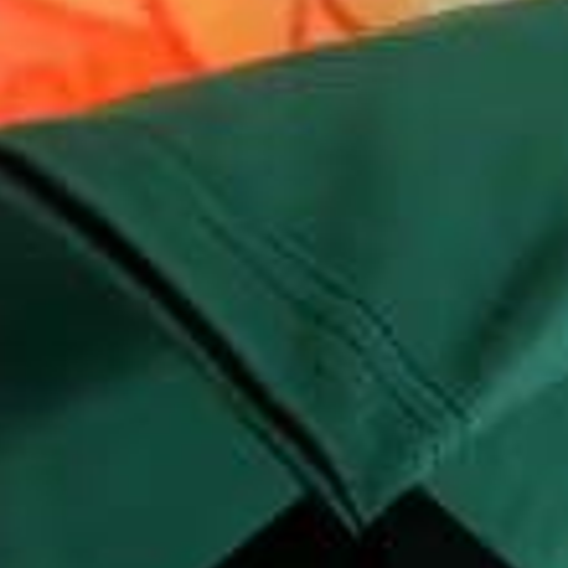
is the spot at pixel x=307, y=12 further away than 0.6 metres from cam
No.
